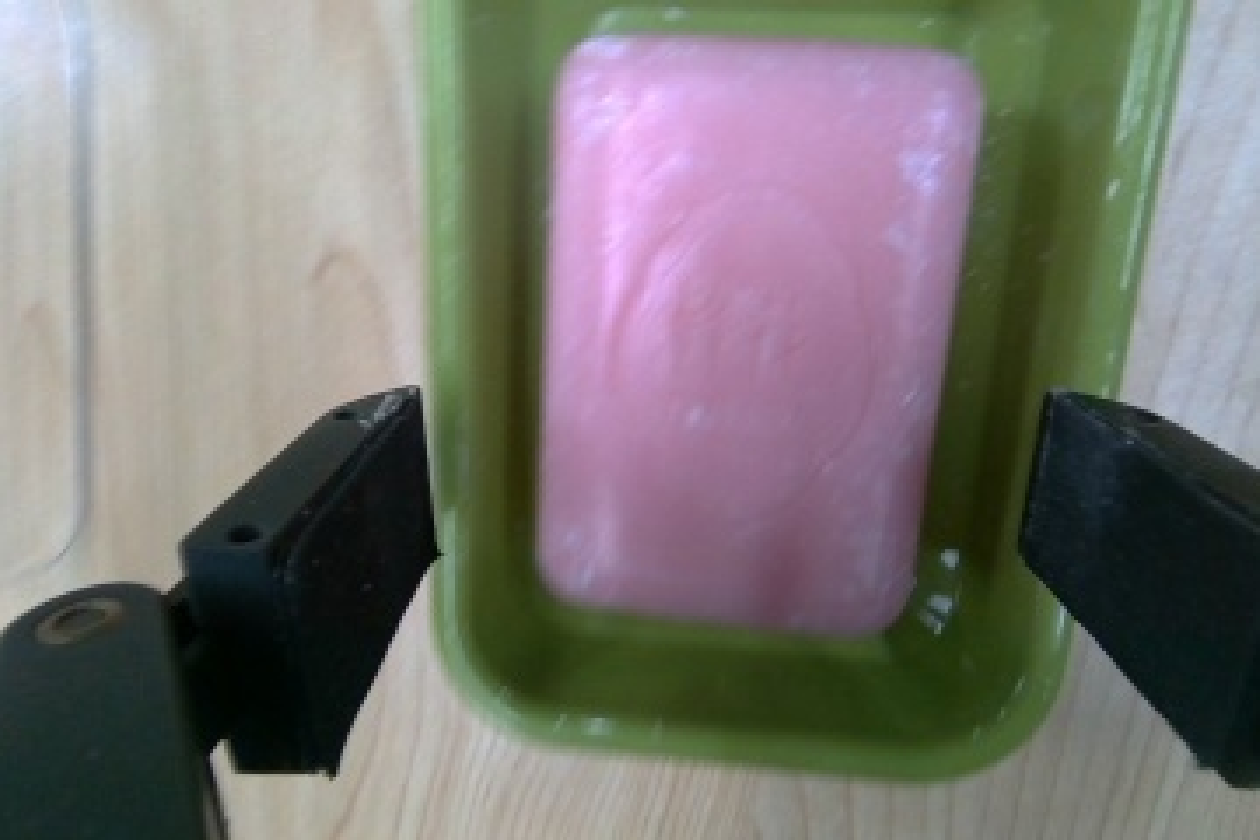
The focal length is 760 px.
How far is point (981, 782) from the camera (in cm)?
15.0
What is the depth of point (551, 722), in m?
0.117
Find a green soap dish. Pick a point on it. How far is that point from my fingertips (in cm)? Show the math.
Where the fingertips would meet: pixel (719, 433), depth ≈ 11.2 cm
Green soap dish: pixel (904, 705), depth ≈ 11.7 cm
Forward = object depth - fingertip depth = 11.7 - 11.2 = 0.5 cm
Right of the fingertips ≈ 2.9 cm
Down from the fingertips ≈ 4.2 cm
Total distance = √(forward² + right² + down²) = √(0.5² + 2.9² + 4.2²) = 5.1 cm
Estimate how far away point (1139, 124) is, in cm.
9.3
